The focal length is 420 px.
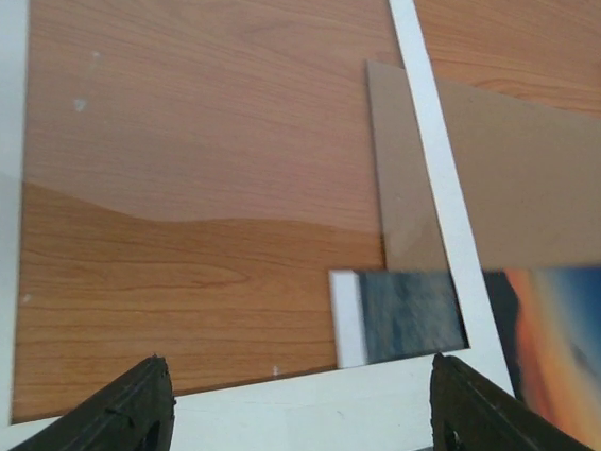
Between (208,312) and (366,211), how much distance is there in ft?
0.40

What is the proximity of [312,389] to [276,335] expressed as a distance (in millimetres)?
36

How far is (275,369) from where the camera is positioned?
227 mm

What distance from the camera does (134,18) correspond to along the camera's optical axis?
0.842ft

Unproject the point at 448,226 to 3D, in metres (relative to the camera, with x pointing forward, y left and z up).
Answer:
(0.300, -0.107, -0.001)

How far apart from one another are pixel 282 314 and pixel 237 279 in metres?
0.03

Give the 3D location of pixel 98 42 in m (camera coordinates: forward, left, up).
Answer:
(0.243, 0.120, 0.108)

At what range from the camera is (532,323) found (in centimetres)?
30.3

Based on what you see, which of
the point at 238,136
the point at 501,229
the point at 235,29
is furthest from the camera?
the point at 501,229

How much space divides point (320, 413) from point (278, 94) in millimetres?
201

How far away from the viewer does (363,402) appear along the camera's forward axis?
239mm

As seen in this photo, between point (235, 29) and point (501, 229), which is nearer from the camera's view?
point (235, 29)

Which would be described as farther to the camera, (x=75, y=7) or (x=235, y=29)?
(x=235, y=29)

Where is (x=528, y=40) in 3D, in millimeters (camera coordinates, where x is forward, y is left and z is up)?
(411, -224, 182)

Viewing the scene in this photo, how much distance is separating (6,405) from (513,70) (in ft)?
1.47

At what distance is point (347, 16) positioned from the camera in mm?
327

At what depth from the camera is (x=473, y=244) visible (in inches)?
11.96

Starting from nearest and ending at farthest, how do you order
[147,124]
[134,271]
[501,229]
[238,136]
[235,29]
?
[134,271] → [147,124] → [238,136] → [235,29] → [501,229]

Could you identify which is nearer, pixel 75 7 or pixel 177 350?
pixel 177 350

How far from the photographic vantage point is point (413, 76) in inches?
13.13

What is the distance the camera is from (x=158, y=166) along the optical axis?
0.773ft

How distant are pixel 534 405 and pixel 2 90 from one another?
37.0 cm

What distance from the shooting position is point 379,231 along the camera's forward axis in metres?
0.28
